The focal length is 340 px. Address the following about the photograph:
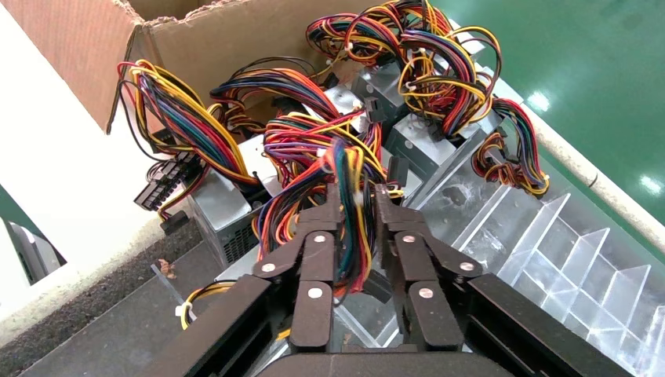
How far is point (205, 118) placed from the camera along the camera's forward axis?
23.2 cm

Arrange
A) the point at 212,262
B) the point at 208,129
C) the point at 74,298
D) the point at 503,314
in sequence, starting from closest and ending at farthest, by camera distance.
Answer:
the point at 503,314 → the point at 208,129 → the point at 74,298 → the point at 212,262

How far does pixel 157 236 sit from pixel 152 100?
173 millimetres

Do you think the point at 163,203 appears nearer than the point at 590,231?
Yes

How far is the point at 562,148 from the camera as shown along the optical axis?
500 millimetres

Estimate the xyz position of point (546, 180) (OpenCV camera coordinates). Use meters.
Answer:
(0.269, -0.015, 0.431)

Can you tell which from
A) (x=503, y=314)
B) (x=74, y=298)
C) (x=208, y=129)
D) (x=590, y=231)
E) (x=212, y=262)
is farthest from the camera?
(x=590, y=231)

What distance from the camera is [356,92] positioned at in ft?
1.22

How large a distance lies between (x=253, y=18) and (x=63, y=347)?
37.4 cm

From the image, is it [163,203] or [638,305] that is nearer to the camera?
[163,203]

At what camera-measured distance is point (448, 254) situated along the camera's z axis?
10.8 centimetres

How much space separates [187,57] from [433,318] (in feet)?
1.07

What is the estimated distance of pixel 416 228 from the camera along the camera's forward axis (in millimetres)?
122

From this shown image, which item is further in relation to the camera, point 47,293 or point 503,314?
point 47,293

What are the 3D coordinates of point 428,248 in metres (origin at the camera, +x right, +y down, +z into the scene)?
(0.031, 0.019, 0.113)

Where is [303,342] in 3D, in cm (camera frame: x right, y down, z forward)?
(-0.7, 3.3, 7.5)

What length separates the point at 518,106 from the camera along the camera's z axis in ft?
1.21

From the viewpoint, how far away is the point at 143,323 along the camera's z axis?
1.166ft

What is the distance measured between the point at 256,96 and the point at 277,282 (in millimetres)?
287

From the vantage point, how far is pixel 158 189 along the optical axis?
234mm

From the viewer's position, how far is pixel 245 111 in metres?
0.36

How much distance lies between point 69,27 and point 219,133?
0.775 feet

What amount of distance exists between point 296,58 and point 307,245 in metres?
0.33
